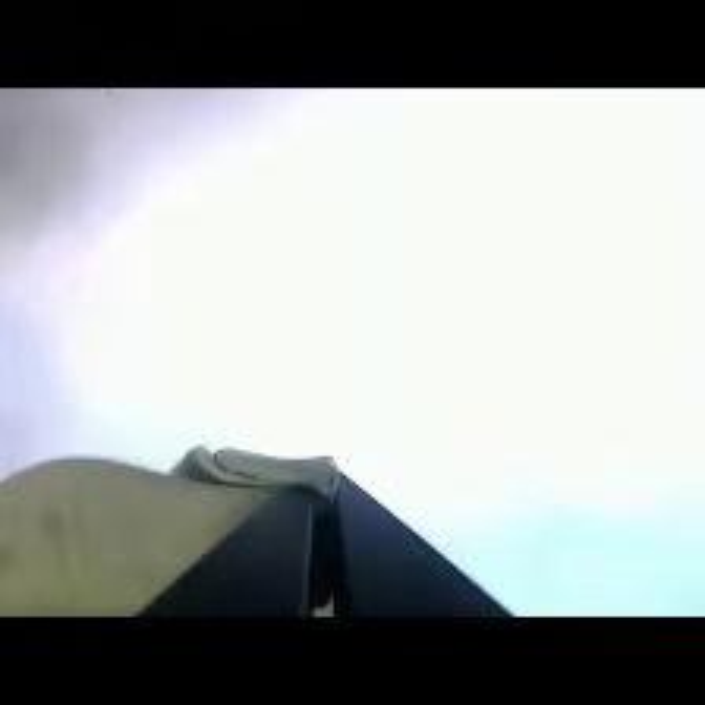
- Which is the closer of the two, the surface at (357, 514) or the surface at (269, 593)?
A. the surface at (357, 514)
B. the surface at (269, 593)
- B
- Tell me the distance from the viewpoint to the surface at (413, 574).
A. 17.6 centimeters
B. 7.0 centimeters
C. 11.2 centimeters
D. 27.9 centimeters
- C
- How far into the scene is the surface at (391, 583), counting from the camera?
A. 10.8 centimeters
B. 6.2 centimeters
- A
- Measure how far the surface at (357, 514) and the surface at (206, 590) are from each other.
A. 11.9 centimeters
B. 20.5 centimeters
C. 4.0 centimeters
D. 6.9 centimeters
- C
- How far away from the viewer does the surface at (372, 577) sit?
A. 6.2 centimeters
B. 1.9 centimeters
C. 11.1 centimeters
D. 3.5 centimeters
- C
